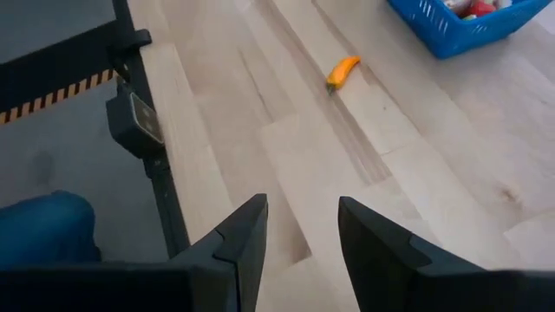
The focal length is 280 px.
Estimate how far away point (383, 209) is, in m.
0.236
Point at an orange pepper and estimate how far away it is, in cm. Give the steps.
Position in the image: (338, 76)
Edges: (327, 91), (352, 56)
Span in pixels = √((352 - 327)² + (91 - 56)²) = 43 px
Physical span ≈ 4.6 cm
Depth = focal length × physical span / span in pixels = 280 × 4.6 / 43 = 30.0 cm
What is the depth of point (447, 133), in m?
0.259
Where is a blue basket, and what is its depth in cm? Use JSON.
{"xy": [452, 35], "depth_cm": 26.9}
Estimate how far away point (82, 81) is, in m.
1.522
